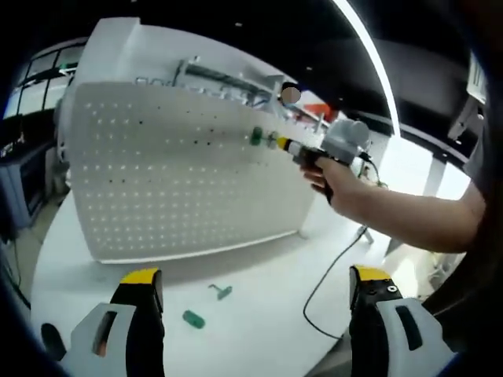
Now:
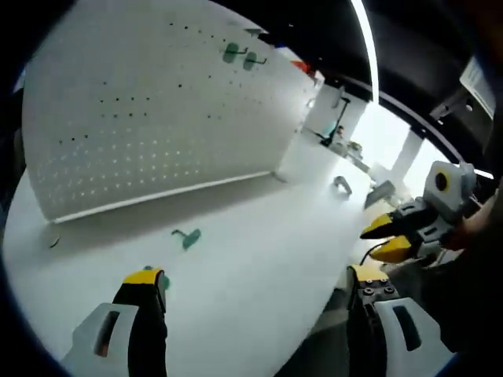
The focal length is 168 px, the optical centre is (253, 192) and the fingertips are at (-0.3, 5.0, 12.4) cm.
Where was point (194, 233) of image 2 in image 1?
[227, 289]
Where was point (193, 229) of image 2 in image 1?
[226, 286]
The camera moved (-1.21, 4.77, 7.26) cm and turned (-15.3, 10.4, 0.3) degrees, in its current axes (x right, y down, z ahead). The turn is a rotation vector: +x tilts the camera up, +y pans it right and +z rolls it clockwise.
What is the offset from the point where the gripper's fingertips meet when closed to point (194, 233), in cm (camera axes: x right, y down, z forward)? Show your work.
Same point in image 1: (227, 289)
Lens distortion: too large to triangulate
Estimated depth ≈ 26.4 cm
Right of the camera ≈ -9.9 cm
Down from the camera ≈ 7.0 cm
From the fingertips = (right, down, depth) - fingertips = (-9.9, 7.0, 26.4) - (-0.3, 5.0, 12.4) = (-9.6, 2.0, 14.0) cm
If I closed now, would that point be between the fingertips? no
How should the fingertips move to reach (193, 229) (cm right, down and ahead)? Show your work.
Same point in image 1: (226, 286)
Lens distortion: too large to triangulate
Estimated depth ≈ 29.2 cm
Right of the camera ≈ -11.1 cm
Down from the camera ≈ 7.0 cm
From the fingertips = (right, down, depth) - fingertips = (-11.1, 7.0, 29.2) - (-0.3, 5.0, 12.4) = (-10.8, 2.0, 16.8) cm
If I closed now, would that point be between the fingertips? no
